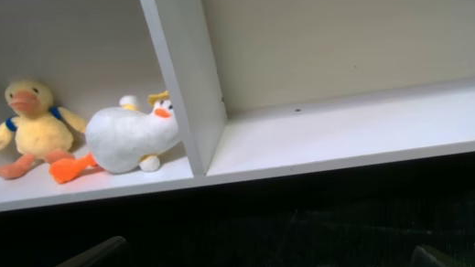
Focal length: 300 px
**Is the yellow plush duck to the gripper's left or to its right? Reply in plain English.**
Pretty sure it's left.

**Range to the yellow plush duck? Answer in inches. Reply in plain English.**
Approximately 15.7 inches.

